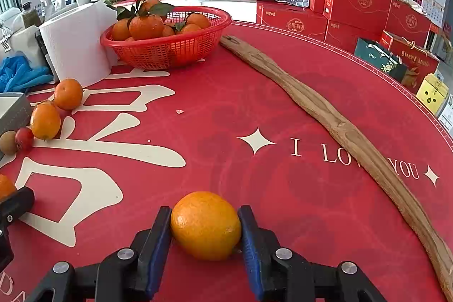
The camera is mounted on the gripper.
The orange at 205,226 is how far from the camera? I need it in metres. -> 0.096 m.
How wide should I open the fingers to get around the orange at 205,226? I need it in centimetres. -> 3.7 cm.
